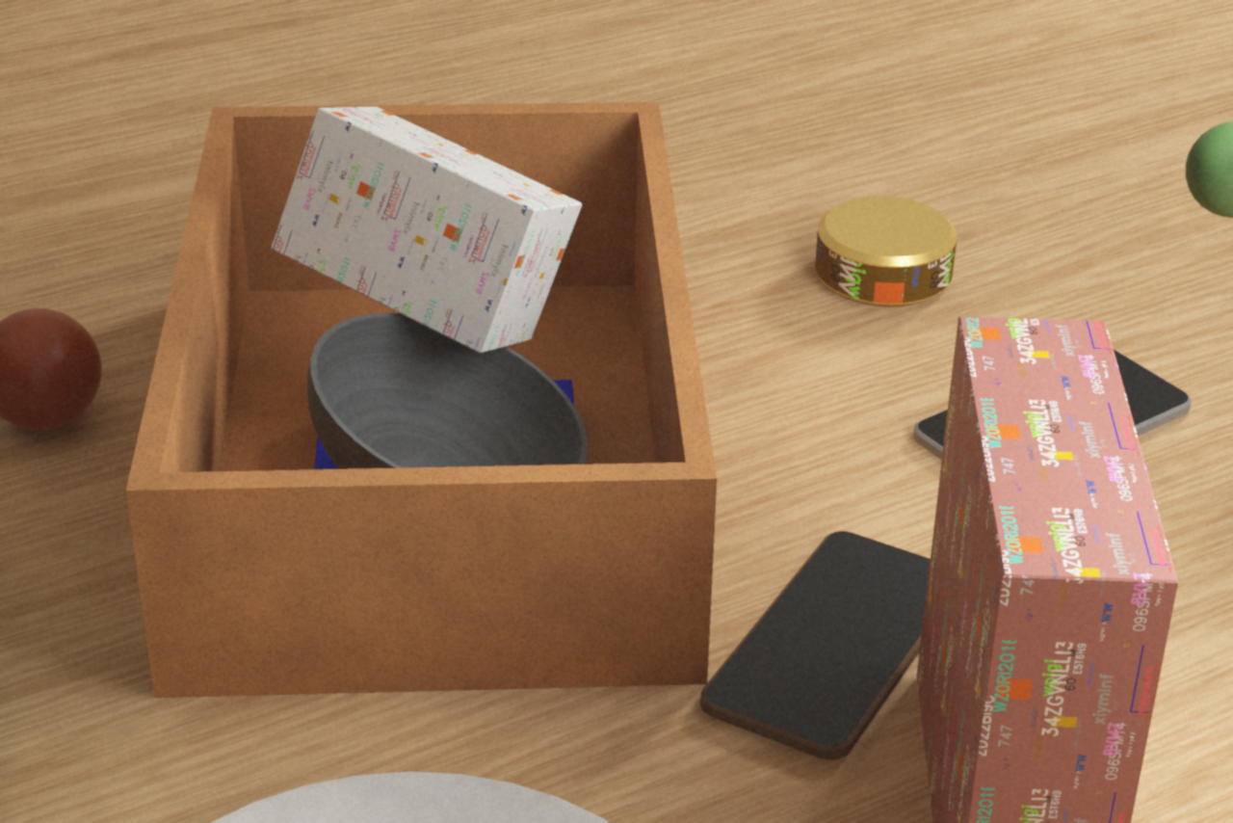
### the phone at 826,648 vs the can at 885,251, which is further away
the can

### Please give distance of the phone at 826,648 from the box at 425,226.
29.4 cm

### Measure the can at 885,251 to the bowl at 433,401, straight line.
32.0 cm

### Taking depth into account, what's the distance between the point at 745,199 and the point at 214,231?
40.5 cm

